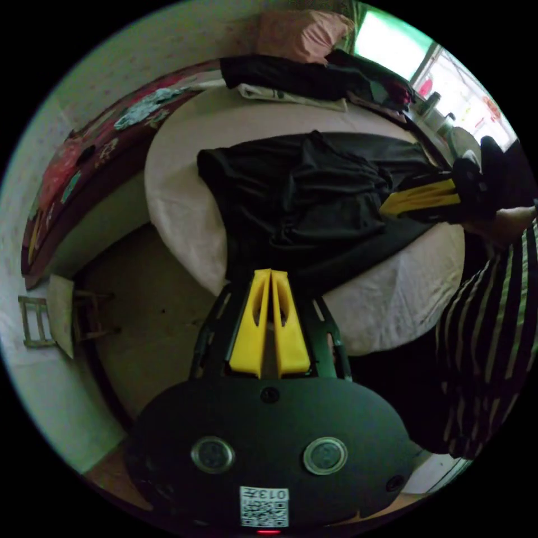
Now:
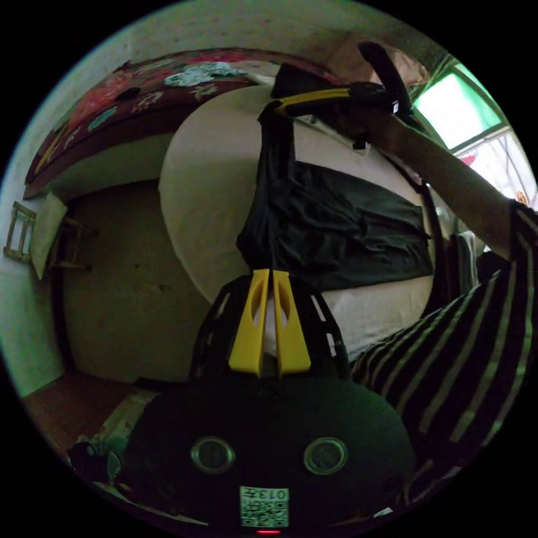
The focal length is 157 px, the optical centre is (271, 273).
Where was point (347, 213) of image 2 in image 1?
[367, 169]
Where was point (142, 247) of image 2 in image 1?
[162, 292]
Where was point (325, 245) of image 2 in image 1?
[362, 209]
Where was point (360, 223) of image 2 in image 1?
[381, 175]
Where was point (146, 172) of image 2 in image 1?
[137, 220]
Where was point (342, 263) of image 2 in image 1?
[385, 223]
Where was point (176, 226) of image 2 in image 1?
[186, 251]
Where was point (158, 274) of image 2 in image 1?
[187, 312]
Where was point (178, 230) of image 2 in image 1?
[190, 255]
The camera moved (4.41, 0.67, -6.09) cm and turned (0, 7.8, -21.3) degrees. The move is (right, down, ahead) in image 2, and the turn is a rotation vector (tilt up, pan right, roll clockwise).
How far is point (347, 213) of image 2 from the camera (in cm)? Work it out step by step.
Match in image 1: (367, 169)
Lens distortion: too large to triangulate
Depth by eye ≈ 35.0 cm
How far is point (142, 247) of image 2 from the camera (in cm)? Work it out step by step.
Match in image 1: (162, 292)
Lens distortion: too large to triangulate
Depth by eye ≈ 96.3 cm
